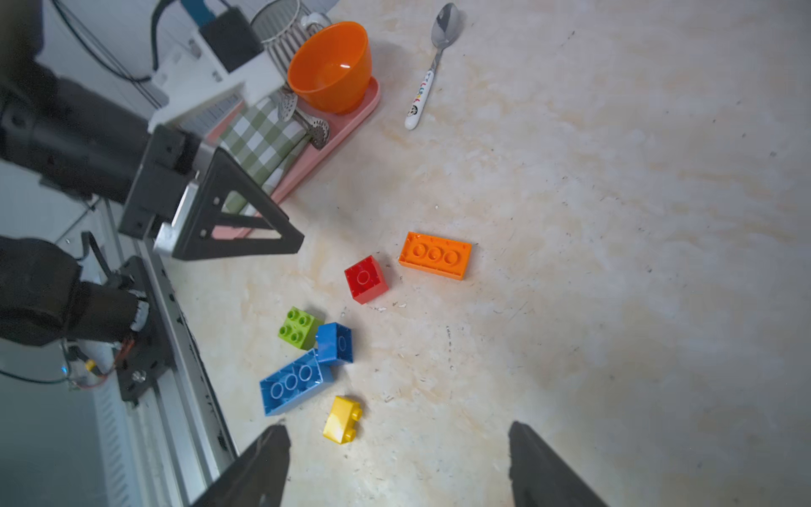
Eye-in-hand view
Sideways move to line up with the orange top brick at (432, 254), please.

0.029 m right.

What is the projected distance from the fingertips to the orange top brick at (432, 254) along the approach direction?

0.185 m.

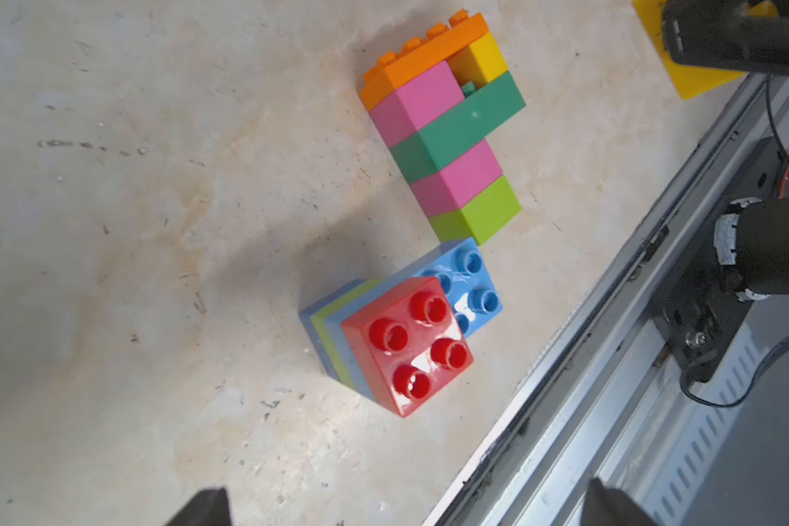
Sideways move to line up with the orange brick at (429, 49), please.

0.015 m right.

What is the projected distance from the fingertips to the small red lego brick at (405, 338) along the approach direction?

0.053 m.

